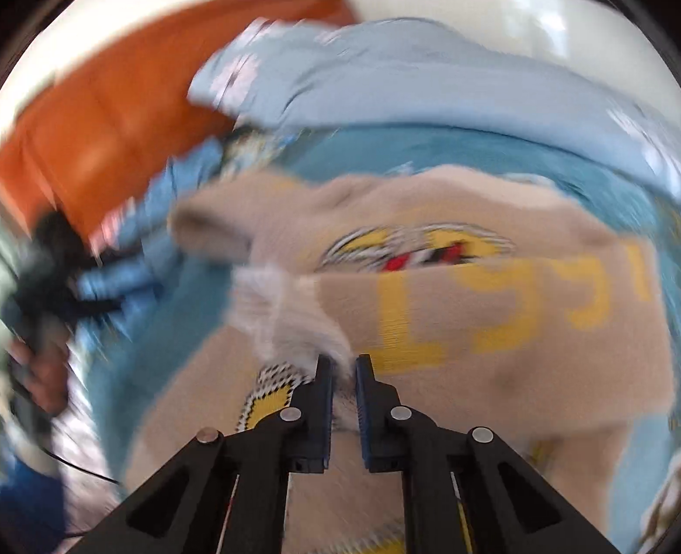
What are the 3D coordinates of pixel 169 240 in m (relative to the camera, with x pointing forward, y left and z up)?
(0.326, 0.245, 0.057)

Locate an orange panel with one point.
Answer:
(103, 125)

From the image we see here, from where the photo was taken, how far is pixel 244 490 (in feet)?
0.144

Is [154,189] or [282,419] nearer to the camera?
[282,419]

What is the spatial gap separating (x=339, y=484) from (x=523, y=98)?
0.485 meters

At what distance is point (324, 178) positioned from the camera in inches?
12.84

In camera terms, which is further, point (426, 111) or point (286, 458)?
point (426, 111)

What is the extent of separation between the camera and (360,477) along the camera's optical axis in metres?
0.102

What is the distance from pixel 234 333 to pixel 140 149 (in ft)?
2.386

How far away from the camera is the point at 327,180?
1.049ft

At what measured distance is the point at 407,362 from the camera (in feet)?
0.409

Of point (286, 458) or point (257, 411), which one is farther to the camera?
point (257, 411)

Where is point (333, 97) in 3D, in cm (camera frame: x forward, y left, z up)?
(44.0, 1.4, 35.2)

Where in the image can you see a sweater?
(294, 326)

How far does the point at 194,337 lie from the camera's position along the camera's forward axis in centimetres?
22.0

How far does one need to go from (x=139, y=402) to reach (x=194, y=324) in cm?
10.7

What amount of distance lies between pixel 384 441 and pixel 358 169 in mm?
310

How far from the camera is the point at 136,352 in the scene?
0.783 feet

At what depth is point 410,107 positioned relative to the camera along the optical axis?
1.142ft
